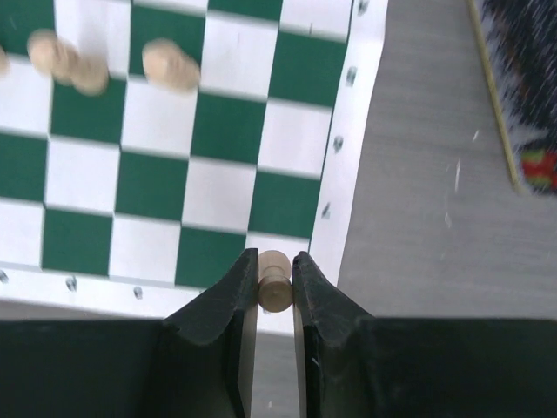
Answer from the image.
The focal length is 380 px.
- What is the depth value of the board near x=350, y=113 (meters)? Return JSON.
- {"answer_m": 0.207}
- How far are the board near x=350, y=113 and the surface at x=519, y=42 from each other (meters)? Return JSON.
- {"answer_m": 0.086}
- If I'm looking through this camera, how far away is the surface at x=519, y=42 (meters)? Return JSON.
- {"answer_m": 0.179}
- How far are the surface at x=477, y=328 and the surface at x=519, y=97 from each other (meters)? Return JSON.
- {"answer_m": 0.203}
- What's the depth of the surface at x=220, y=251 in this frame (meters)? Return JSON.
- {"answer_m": 0.215}
